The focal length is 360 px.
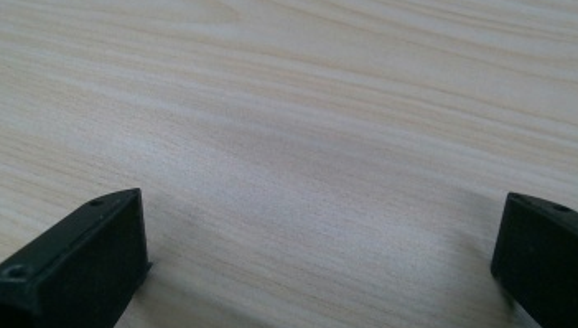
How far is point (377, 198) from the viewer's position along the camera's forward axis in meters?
0.109

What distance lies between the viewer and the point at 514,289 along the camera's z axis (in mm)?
82

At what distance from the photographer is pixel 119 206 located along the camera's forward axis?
0.072 meters

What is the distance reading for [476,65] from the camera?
0.444 ft

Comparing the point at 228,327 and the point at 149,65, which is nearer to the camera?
the point at 228,327

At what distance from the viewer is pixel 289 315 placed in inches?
3.67

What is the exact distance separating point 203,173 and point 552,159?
0.113 m

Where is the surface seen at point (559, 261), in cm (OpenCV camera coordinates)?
(5.1, 1.8, 6.8)

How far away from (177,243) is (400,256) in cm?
6.4

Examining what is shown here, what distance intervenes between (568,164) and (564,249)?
0.215 ft

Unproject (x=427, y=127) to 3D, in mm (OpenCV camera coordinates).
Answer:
(47, -12, 122)

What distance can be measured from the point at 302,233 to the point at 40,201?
80 millimetres

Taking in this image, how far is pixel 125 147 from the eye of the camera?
11.6 cm

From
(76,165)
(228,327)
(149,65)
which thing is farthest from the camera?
(149,65)

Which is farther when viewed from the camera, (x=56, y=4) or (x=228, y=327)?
(x=56, y=4)

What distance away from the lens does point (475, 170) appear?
115 mm

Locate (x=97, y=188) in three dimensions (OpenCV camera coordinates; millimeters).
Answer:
(-59, 8, 109)

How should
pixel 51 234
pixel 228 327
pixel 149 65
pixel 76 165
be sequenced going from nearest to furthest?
1. pixel 51 234
2. pixel 228 327
3. pixel 76 165
4. pixel 149 65

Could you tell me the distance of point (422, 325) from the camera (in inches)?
3.65

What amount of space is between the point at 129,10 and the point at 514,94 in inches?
5.96

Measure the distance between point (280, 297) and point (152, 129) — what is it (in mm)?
69

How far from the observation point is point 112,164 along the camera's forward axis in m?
0.113

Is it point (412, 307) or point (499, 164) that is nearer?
point (412, 307)
